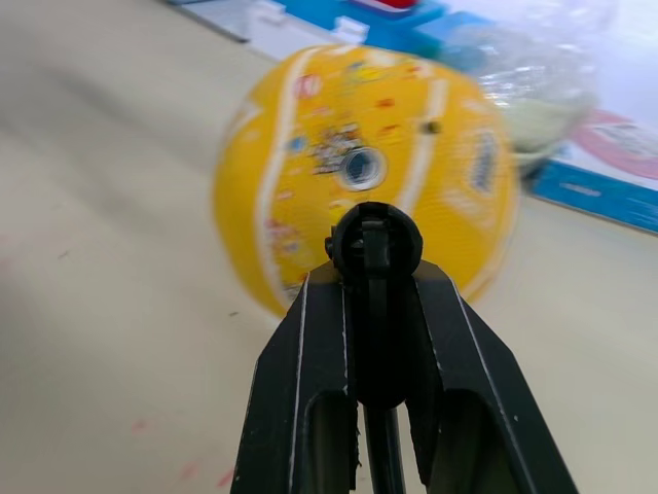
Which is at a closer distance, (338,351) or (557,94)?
(338,351)

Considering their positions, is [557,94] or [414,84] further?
[557,94]

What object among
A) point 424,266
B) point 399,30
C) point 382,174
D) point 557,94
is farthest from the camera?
point 399,30

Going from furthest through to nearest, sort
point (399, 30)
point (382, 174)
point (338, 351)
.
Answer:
point (399, 30)
point (382, 174)
point (338, 351)

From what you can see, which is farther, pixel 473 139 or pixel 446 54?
pixel 446 54

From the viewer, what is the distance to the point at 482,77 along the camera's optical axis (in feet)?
1.319

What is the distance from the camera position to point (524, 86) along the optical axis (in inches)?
15.27

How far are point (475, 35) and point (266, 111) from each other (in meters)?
0.334

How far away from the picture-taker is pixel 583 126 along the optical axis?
0.468 metres

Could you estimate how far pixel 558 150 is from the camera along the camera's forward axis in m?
0.412

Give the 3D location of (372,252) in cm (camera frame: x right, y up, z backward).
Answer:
(0.9, -0.2, -7.9)

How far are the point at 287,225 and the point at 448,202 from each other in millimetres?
65

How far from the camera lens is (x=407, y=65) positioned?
185 mm

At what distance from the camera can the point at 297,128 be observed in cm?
16.9

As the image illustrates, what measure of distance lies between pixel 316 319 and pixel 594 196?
45.0 centimetres

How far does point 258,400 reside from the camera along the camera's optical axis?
6.0 cm

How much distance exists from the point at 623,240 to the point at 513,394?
1.490 feet

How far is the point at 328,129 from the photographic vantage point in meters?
0.163

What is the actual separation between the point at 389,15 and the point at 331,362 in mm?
520

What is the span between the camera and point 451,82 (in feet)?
0.601

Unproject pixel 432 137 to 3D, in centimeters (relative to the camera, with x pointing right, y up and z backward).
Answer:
(4.1, 4.1, -15.9)

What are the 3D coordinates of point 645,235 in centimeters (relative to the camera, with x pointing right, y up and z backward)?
(34.6, 0.7, -43.0)

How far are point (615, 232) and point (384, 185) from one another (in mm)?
395
